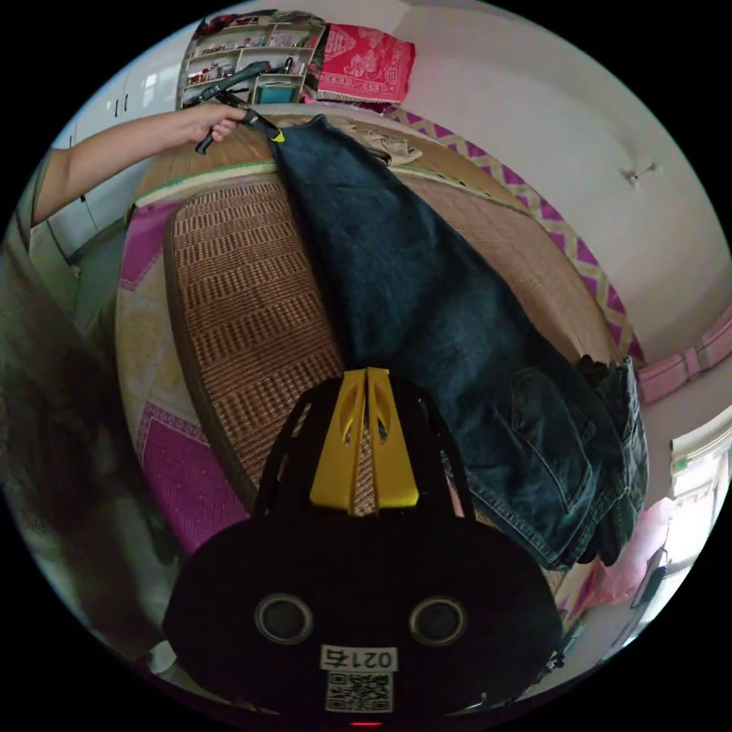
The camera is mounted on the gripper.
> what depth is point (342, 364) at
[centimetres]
19.0
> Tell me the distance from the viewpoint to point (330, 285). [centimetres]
21.0
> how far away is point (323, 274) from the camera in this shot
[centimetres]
21.6
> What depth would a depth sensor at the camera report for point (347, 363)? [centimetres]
19.0
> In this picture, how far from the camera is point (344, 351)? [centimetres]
19.2
